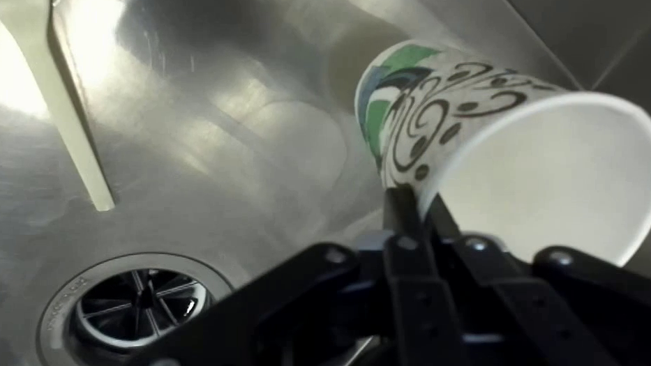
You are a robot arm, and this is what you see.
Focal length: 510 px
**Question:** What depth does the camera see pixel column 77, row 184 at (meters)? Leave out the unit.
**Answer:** 0.255

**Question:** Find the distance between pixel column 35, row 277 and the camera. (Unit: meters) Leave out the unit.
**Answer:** 0.272

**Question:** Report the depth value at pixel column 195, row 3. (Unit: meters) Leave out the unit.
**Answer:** 0.233

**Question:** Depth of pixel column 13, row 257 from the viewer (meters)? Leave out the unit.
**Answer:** 0.263

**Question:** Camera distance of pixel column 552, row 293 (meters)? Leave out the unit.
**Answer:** 0.102

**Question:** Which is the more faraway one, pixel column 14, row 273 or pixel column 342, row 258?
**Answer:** pixel column 14, row 273

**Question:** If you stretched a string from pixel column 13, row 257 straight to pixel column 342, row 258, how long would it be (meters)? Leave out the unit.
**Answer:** 0.219

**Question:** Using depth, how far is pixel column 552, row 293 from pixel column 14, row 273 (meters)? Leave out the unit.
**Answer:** 0.267

